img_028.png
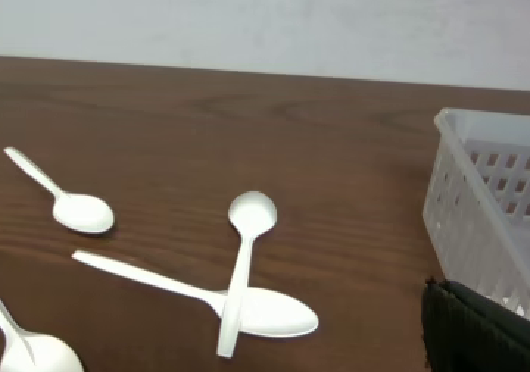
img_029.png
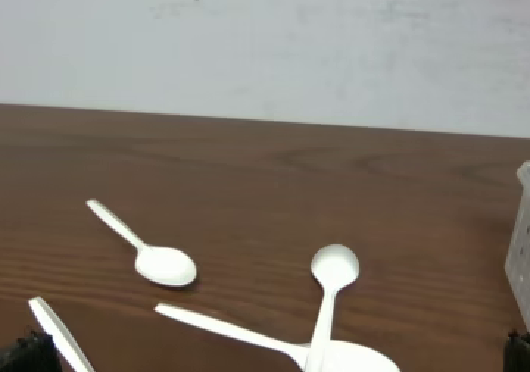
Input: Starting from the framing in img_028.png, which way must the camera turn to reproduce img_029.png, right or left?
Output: left
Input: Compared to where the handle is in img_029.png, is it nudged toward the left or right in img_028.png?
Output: left
